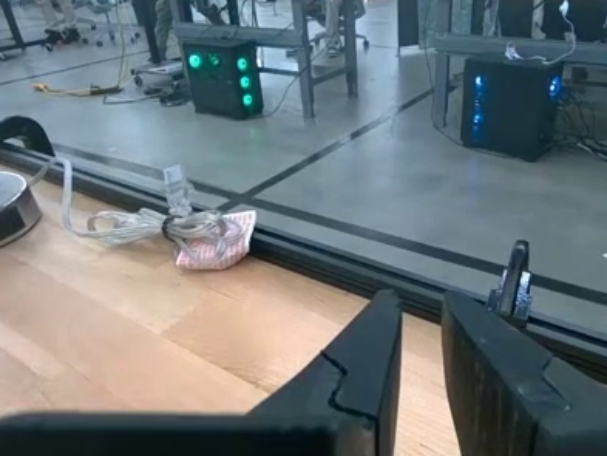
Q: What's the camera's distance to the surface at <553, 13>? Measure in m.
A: 2.313 metres
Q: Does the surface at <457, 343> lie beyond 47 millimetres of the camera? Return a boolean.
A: true
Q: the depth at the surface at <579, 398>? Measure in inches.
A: 2.3 inches
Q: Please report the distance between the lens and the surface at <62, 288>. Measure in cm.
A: 41.4 centimetres
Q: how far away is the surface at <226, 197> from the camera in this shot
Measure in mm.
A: 2201 millimetres
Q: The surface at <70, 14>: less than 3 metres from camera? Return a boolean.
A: false
